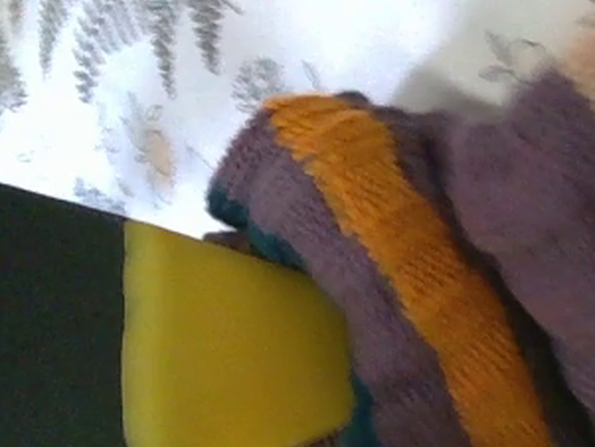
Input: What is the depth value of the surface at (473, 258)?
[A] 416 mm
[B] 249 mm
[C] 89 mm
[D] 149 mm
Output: [C] 89 mm
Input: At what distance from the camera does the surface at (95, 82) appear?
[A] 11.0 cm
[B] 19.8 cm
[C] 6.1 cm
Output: [B] 19.8 cm
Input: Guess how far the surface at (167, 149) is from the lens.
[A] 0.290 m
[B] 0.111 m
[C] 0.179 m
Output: [C] 0.179 m
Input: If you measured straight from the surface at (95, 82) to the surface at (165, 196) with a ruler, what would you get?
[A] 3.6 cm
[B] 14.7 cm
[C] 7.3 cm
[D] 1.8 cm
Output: [A] 3.6 cm
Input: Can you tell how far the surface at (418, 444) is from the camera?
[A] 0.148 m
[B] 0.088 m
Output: [B] 0.088 m
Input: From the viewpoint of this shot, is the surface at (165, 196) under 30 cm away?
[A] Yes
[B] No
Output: [A] Yes
